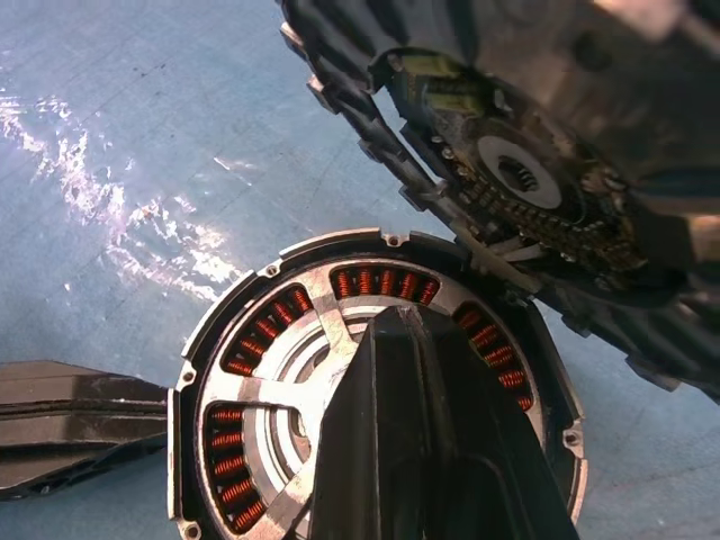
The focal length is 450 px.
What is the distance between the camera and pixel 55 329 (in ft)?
0.512

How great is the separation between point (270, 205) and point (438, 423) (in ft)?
0.408

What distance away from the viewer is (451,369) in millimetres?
70

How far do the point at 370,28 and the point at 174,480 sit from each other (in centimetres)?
9.3

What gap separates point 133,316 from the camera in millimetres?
155

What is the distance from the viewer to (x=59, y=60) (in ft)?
0.757

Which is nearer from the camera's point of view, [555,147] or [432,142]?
[555,147]

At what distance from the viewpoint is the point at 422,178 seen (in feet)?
0.303

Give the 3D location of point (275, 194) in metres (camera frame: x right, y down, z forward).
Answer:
(-0.031, -0.029, 0.170)

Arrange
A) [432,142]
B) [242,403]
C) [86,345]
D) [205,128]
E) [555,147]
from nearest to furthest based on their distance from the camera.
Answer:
[555,147], [432,142], [242,403], [86,345], [205,128]

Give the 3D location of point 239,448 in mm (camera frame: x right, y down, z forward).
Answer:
(-26, 39, 97)

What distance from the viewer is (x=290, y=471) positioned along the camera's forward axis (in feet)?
0.316

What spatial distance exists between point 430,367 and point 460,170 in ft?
0.116

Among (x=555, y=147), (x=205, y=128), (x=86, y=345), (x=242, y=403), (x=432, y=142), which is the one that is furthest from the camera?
(x=205, y=128)

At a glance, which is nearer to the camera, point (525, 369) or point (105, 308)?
point (525, 369)

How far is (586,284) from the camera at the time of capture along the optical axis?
7.2cm

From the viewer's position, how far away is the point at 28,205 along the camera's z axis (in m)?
0.187

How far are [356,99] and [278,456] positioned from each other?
76 mm

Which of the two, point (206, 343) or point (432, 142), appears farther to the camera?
point (206, 343)

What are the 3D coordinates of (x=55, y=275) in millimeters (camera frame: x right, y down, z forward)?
(-114, 2, 167)

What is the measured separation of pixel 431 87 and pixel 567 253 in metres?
0.035

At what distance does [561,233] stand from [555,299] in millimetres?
19

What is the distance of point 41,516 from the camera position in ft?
0.418
